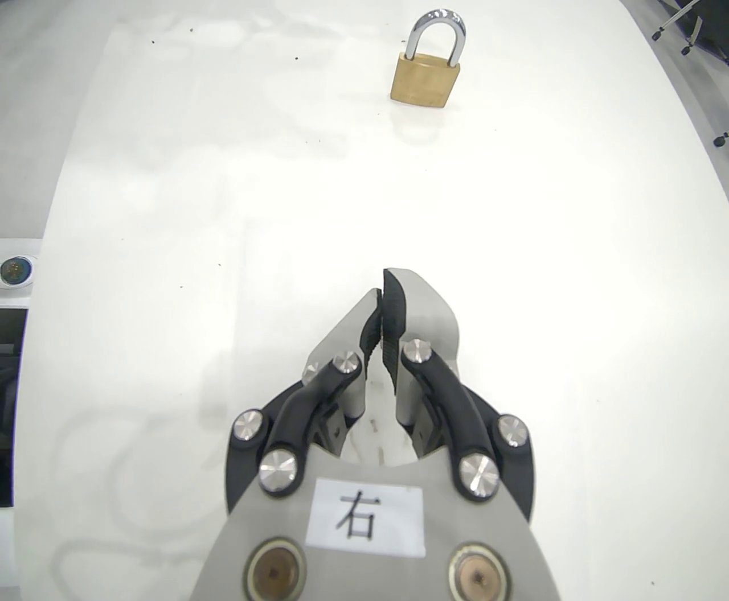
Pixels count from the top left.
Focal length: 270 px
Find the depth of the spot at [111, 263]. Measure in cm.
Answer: approximately 15.2 cm
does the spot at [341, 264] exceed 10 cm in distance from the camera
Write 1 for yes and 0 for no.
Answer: 1
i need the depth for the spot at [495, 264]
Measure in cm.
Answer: approximately 18.0 cm
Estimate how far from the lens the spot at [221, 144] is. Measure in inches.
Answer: approximately 7.2 in
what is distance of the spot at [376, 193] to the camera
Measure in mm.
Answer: approximately 184 mm
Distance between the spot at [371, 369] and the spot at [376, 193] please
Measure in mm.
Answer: approximately 115 mm
